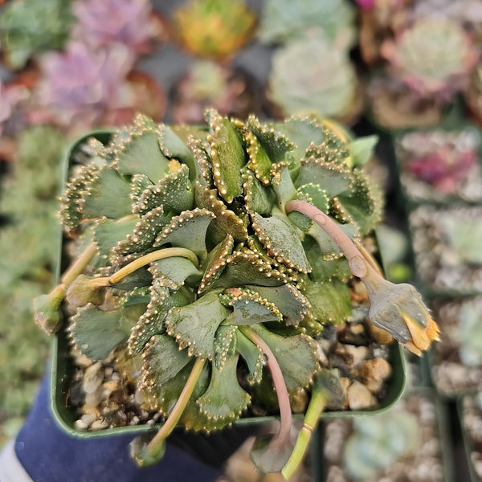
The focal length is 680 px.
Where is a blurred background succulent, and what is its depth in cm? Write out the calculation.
Pixel: (83, 85)
Opposite edges: (35, 112), (132, 63)
Size in the image = sqrt((132 - 35)**2 + (112 - 63)**2) = 109 px
Actual size ~ 4.8 cm
Distance = focal length * actual size / size in the image = 680 * 4.8 / 109 = 29.9 cm
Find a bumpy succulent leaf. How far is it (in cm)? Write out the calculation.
Pixel: (226, 156)
Opposite edges: (214, 111), (231, 202)
Size in the image = sqrt((231 - 214)**2 + (202 - 111)**2) = 93 px
Actual size ~ 2.3 cm
Distance = focal length * actual size / size in the image = 680 * 2.3 / 93 = 16.8 cm
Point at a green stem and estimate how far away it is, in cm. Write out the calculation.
Pixel: (278, 388)
Opposite edges: (249, 327), (287, 441)
Size in the image = sqrt((287 - 249)**2 + (441 - 327)**2) = 120 px
Actual size ~ 3.0 cm
Distance = focal length * actual size / size in the image = 680 * 3.0 / 120 = 17.0 cm
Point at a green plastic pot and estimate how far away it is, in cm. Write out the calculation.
Pixel: (241, 424)
Opposite edges: (55, 335), (388, 407)
Size in the image = sqrt((388 - 55)**2 + (407 - 335)**2) = 341 px
Actual size ~ 9.5 cm
Distance = focal length * actual size / size in the image = 680 * 9.5 / 341 = 18.9 cm
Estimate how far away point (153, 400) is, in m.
0.17
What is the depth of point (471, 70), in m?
0.33
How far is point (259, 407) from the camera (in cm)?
19.1
